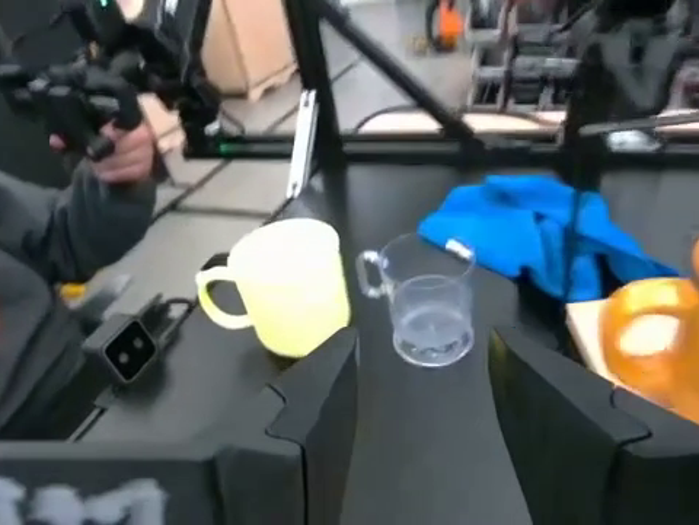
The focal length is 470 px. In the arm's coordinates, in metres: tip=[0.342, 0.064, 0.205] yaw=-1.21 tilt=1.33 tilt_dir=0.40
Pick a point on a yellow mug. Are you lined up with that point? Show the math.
Yellow mug: at (283, 269)
Spot straight below the gripper: below the image
Error right in the image ≈ -0.101 m
Error up in the image ≈ 0.210 m
Image right, in the arm's axes = (cos(yaw), sin(yaw)) = (cos(-1.21), sin(-1.21)) = (0.353, -0.936)
Image up, in the arm's axes = (-sin(yaw), cos(yaw)) = (0.936, 0.353)
Move = error right × image right + error up × image up = -0.101 × (0.353, -0.936) + 0.210 × (0.936, 0.353) = (0.161, 0.169) m
Target = tip + move = (0.342, 0.064) + (0.161, 0.169) = (0.503, 0.233) m
Distance to move = √(0.161² + 0.169²) = 0.233 m
Lined up (within 0.02 m)? 0.233 ≥ 0.02, so no
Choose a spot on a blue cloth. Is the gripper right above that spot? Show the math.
Blue cloth: at (503, 216)
Spot straight below the gripper: below the image
Error right in the image ≈ 0.098 m
Error up in the image ≈ 0.370 m
Image right, in the arm's axes = (cos(yaw), sin(yaw)) = (cos(-1.21), sin(-1.21)) = (0.353, -0.936)
Image up, in the arm's axes = (-sin(yaw), cos(yaw)) = (0.936, 0.353)
Move = error right × image right + error up × image up = 0.098 × (0.353, -0.936) + 0.370 × (0.936, 0.353) = (0.381, 0.039) m
Target = tip + move = (0.342, 0.064) + (0.381, 0.039) = (0.723, 0.103) m
Distance to move = √(0.381² + 0.039²) = 0.383 m
Lined up (within 0.02 m)? 0.383 ≥ 0.02, so no
